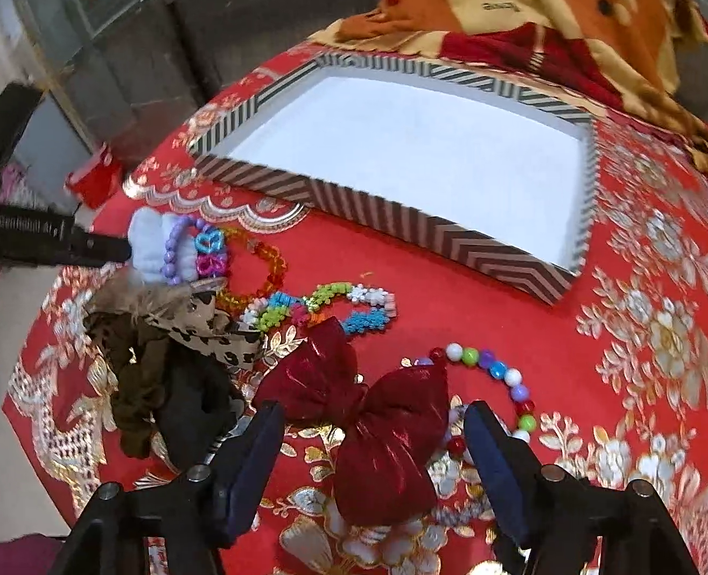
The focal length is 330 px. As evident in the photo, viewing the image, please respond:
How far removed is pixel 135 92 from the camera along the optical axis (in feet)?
3.76

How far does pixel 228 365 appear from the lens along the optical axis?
0.613ft

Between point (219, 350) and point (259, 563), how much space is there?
0.12 m

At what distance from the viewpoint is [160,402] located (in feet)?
0.49

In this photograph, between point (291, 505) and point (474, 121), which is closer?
point (291, 505)

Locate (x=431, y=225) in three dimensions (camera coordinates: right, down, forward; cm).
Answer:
(4.4, -3.6, 18.6)

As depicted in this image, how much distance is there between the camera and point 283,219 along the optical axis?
0.810ft

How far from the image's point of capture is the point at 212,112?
1.215 ft

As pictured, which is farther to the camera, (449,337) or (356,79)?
(356,79)

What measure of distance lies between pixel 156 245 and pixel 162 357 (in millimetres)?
85

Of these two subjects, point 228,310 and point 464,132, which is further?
point 464,132

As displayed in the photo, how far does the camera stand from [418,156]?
0.26m

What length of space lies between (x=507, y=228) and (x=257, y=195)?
7.87 inches

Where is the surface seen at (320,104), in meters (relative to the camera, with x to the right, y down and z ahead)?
(-0.040, -0.209, 0.336)

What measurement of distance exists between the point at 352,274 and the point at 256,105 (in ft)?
0.79

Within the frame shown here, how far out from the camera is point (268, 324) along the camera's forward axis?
19.4cm

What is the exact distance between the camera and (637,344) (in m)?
0.16

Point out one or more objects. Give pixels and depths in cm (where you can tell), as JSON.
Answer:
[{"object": "shallow striped box", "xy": [381, 209], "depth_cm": 20.0}, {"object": "leopard-print bow", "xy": [203, 327], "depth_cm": 15.0}, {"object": "bright flower-bead bracelet", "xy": [327, 306]}, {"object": "dark red bow", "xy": [365, 424], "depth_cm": 14.3}, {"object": "multicolored bead bracelet", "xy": [494, 370]}, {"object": "tabletop", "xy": [677, 273]}]
